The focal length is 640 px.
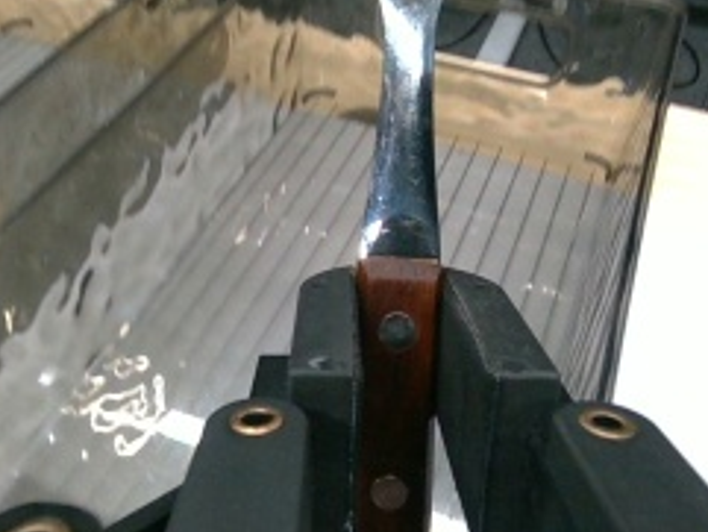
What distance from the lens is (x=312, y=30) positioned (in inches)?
11.43

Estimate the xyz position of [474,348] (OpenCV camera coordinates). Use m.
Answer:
(0.014, 0.010, 0.078)

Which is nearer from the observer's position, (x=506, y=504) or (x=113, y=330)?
(x=506, y=504)

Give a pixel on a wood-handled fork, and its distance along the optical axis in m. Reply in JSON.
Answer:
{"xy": [401, 304], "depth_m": 0.091}

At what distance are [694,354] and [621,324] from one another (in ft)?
0.316

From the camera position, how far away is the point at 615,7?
0.781ft

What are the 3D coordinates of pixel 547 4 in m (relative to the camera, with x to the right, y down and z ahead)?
(0.074, -0.100, 0.247)

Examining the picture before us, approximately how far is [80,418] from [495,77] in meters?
0.212

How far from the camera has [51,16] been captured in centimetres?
34.4

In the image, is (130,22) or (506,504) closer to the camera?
(506,504)

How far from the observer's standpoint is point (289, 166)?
28.5 centimetres

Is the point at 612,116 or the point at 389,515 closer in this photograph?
the point at 389,515

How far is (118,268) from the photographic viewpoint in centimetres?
21.6

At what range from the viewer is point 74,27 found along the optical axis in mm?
343

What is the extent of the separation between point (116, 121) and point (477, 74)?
0.518 feet

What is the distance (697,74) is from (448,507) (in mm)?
1488

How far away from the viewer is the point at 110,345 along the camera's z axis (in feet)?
0.736

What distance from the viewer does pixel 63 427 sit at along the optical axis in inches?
8.15
